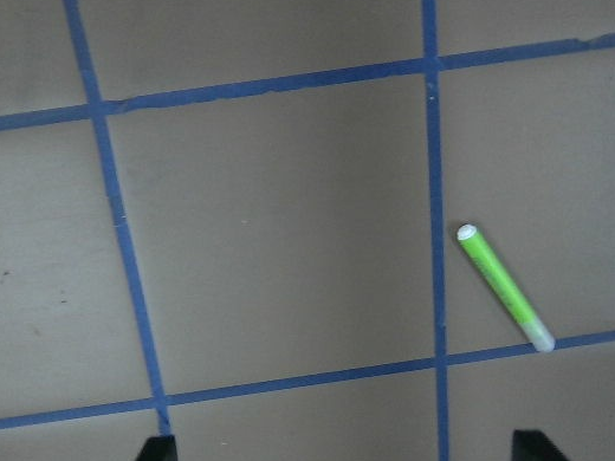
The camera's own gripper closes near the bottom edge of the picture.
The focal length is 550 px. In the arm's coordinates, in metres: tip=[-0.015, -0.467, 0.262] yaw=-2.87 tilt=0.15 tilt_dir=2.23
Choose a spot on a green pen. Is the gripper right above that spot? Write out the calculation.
Green pen: at (472, 241)
Spot straight below the gripper: (296, 236)
Gap right in the image: about 0.134 m
Gap up in the image: about -0.006 m
Image right, in the arm's axes = (cos(yaw), sin(yaw)) = (cos(-2.87), sin(-2.87)) = (-0.963, -0.268)
Image up, in the arm's axes = (-sin(yaw), cos(yaw)) = (0.268, -0.963)
Move = gap right * image right + gap up * image up = 0.134 * (-0.963, -0.268) + (-0.006) * (0.268, -0.963) = (-0.131, -0.030) m
Target = tip + move = (-0.015, -0.467) + (-0.131, -0.030) = (-0.146, -0.497) m
Distance to move = sqrt((-0.131)^2 + (-0.030)^2) = 0.134 m
Lined up (within 0.02 m)? 0.134 >= 0.02, so no
